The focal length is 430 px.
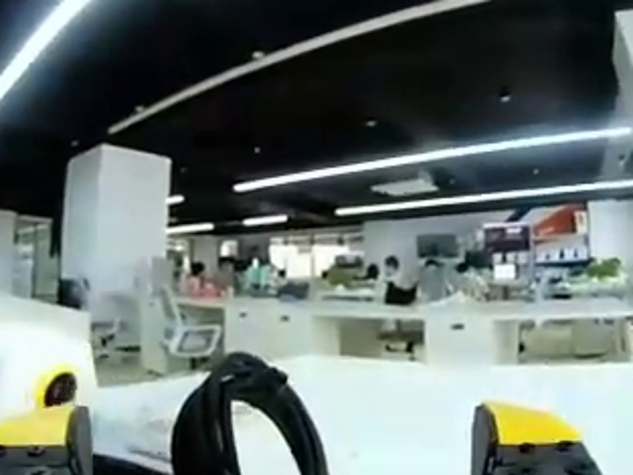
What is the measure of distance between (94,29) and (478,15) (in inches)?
117.98

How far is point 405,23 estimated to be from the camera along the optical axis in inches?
115.17

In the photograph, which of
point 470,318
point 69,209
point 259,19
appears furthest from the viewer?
point 69,209

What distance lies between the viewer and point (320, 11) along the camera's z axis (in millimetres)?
2822

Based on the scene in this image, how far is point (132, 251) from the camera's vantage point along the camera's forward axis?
183.32 inches

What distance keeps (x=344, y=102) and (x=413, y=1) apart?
1.554m

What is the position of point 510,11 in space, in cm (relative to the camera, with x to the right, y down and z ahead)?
(147.4, -165.6, 261.1)

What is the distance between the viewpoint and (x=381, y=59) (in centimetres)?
343.0

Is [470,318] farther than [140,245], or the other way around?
[140,245]

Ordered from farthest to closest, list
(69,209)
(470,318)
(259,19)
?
1. (69,209)
2. (259,19)
3. (470,318)

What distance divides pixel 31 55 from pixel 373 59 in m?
2.852

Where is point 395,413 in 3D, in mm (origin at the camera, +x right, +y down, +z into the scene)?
(134, 292, 660)

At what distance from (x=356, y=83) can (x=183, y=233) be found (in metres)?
2.961

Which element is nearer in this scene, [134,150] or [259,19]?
[259,19]

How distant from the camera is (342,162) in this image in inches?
200.24

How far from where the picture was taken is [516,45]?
2982 millimetres

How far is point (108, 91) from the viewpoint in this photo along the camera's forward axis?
3717 mm

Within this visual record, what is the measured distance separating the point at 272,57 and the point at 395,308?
2.197 m

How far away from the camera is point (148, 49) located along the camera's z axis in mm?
3163

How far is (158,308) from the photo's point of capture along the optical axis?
12.585 ft

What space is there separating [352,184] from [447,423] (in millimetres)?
4777

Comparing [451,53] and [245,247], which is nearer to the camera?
[451,53]

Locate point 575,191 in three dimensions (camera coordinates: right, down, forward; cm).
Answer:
(331.2, -56.5, 470.6)
